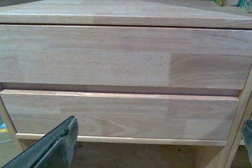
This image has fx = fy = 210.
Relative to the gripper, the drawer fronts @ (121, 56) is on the left.
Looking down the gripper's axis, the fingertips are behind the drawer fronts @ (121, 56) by 0.31 m.
